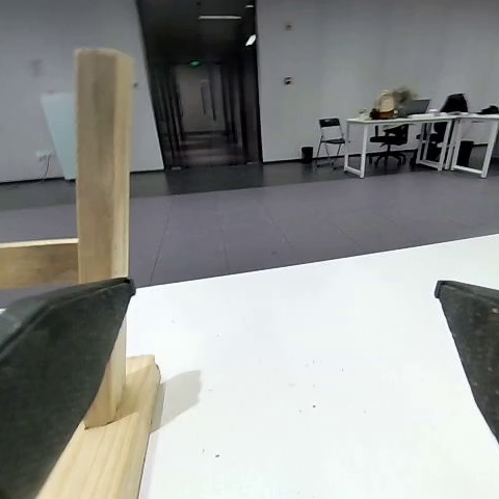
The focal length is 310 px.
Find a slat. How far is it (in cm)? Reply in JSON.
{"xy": [7, 265], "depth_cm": 20.9}
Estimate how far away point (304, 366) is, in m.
0.29
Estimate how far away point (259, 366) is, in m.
0.29
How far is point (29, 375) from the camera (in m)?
0.06
